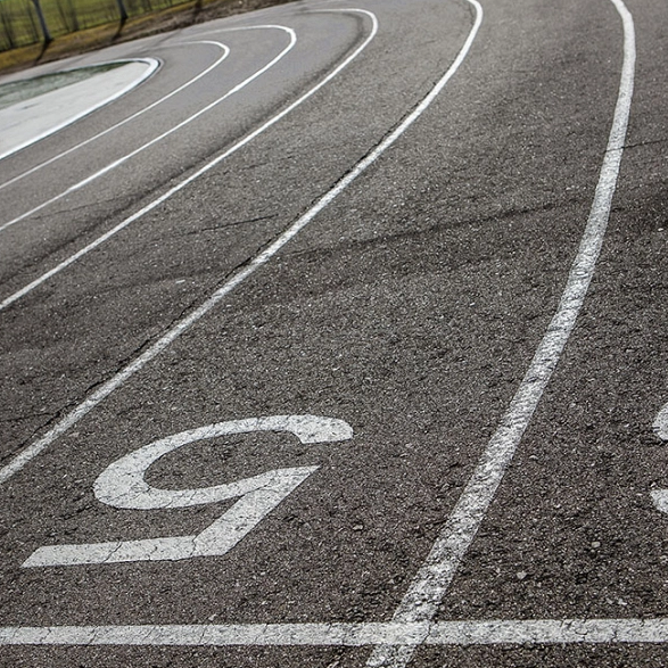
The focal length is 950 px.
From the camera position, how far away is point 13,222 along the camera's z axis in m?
12.6

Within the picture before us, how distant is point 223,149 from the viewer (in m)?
13.2

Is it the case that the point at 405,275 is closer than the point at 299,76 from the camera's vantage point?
Yes

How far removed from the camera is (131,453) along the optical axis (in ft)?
18.5

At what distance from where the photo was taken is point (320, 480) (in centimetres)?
485

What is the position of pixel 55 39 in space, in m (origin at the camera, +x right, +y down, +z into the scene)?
(-16.44, -17.38, 55.40)

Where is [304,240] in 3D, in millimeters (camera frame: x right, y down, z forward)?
(-271, -854, 8643)

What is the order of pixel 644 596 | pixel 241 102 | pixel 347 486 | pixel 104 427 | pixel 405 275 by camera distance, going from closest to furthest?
pixel 644 596
pixel 347 486
pixel 104 427
pixel 405 275
pixel 241 102

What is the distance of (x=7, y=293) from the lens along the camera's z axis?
31.1 ft

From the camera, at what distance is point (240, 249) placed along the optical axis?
887cm

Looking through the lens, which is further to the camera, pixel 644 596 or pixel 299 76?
pixel 299 76

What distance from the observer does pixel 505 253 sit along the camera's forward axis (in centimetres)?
715

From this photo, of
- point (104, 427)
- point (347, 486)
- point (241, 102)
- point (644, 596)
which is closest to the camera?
point (644, 596)

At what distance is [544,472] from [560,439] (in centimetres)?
29

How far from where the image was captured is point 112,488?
5.30 m

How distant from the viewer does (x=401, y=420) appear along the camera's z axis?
525 cm

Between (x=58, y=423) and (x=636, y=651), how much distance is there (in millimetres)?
4224

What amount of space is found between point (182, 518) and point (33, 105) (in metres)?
23.6

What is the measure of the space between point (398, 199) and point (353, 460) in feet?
14.8

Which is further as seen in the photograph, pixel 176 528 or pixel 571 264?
pixel 571 264

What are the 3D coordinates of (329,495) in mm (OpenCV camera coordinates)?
(-23, 805, 4709)

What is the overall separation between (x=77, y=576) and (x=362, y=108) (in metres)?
9.74

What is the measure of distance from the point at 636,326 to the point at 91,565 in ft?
11.0
